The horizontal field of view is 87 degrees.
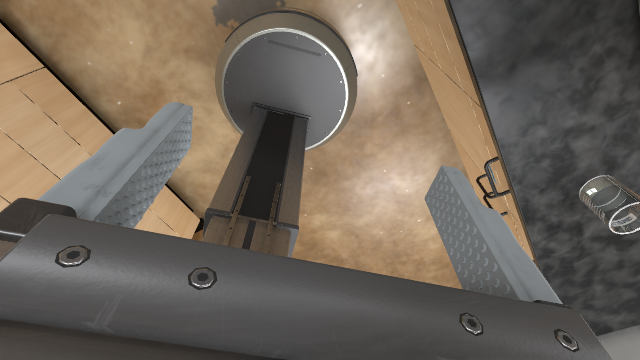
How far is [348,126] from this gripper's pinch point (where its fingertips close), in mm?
1486

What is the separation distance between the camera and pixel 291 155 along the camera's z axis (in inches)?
41.20

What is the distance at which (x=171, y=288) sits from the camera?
0.179 feet

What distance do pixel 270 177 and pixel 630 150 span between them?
782 mm

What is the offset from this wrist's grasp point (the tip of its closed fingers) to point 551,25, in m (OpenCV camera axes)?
(0.364, -0.231, 0.377)

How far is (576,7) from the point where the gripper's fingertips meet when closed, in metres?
0.591

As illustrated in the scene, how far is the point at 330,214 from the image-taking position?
1.907 m

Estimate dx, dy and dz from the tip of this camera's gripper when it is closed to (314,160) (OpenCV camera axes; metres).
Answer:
(-0.027, -0.088, 1.563)

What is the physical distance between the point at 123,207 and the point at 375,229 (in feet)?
6.337

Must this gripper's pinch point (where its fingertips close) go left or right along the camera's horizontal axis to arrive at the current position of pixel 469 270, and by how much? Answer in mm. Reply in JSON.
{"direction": "right", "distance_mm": 53}

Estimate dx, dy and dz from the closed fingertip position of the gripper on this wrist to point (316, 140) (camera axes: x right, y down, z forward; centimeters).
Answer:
(-1.3, -14.9, 121.8)

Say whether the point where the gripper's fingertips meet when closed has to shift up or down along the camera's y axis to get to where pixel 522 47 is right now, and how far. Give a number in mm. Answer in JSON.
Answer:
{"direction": "up", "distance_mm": 204}

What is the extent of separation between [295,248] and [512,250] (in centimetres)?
199.6

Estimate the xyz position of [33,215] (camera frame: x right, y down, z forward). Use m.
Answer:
(-0.060, 0.007, 0.071)

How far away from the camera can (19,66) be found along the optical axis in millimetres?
1225

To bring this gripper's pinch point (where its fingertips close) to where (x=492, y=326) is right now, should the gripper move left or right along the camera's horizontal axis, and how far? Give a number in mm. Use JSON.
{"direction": "right", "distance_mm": 34}

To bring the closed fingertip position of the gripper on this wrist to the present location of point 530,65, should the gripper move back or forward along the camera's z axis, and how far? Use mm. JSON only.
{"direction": "forward", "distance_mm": 411}

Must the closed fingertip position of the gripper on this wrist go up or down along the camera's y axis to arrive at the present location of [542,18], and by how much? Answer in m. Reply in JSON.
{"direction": "up", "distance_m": 0.240}

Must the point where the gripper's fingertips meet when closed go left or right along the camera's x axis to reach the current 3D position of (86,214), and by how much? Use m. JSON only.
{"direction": "left", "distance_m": 0.054}

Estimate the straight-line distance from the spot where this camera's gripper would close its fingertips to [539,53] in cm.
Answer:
57.3
